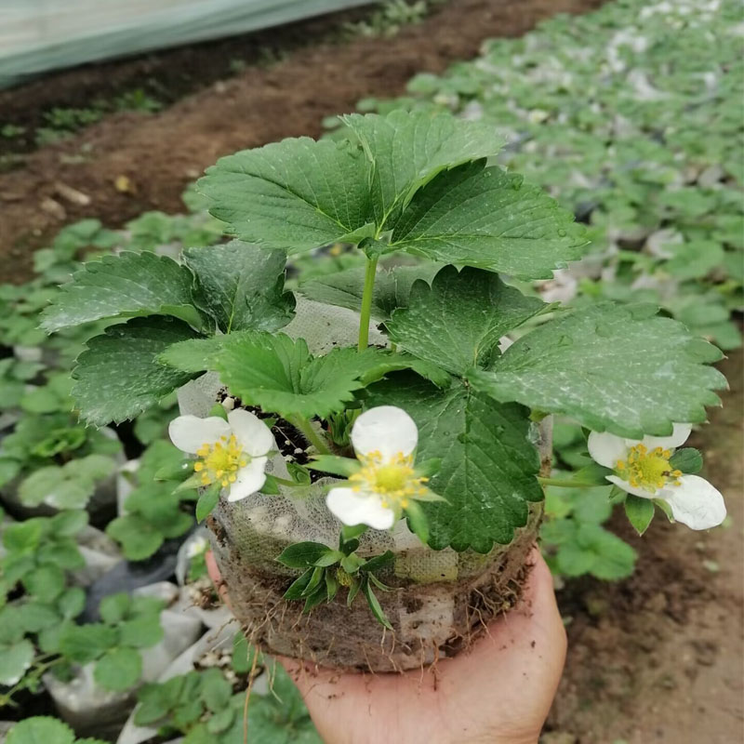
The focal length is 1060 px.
<question>Estimate the distance from the camera to the green leaf near <609, 372>. Measure in millimeters.</question>
<answer>about 283 mm</answer>
<question>Test: the mesh netting wrap near <413, 577> width greater than 50 mm? Reply YES or NO.</question>
<answer>YES</answer>
<question>How big is the green leaf near <609, 372> along its longest side? Measure in millimeters.</question>
<answer>about 67 mm</answer>
<question>Planning a pinch grasp: is the strawberry plant near <386, 380> narrower than the 300 mm finger gap? Reply YES or NO.</question>
<answer>YES</answer>
